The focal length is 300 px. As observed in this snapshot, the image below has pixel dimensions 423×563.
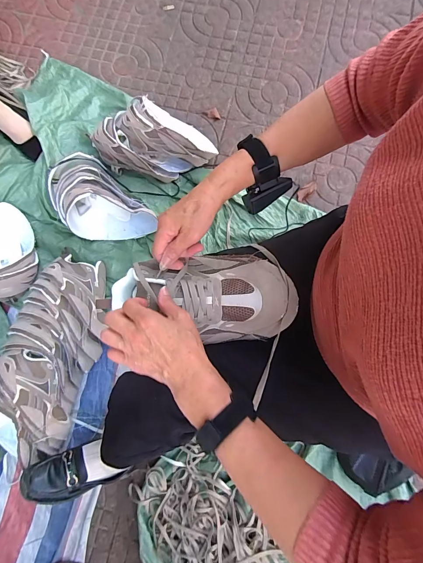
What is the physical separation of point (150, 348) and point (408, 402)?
24.4 cm

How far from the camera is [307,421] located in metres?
0.396

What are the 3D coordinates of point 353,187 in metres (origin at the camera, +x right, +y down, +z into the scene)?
(0.403, -0.271, 0.860)

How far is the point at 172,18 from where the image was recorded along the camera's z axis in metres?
0.973

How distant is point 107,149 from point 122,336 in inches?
24.02

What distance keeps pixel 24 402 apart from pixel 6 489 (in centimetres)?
29.9

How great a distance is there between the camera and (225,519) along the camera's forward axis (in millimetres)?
714

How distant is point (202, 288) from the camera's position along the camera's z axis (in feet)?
1.388

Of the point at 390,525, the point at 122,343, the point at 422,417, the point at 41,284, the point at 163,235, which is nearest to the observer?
the point at 422,417

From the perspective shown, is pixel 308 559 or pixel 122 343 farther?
pixel 122 343

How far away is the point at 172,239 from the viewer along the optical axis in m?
0.406

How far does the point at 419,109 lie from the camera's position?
0.724ft

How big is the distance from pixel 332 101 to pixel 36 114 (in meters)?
0.863

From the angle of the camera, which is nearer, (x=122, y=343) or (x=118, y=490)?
(x=122, y=343)

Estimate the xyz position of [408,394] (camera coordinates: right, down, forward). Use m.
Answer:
(0.132, 0.075, 0.209)

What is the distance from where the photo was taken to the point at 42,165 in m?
0.846

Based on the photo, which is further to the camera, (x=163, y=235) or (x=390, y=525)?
(x=163, y=235)

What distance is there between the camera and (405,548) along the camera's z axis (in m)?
0.210

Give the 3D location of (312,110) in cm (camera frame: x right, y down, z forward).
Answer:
(11.8, -20.1, 34.9)

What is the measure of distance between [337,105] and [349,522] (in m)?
0.407

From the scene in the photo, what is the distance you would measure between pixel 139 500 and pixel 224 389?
1.891 feet

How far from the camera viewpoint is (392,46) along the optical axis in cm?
28.0

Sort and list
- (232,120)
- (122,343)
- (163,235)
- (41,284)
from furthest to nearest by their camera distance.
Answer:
(232,120), (41,284), (163,235), (122,343)
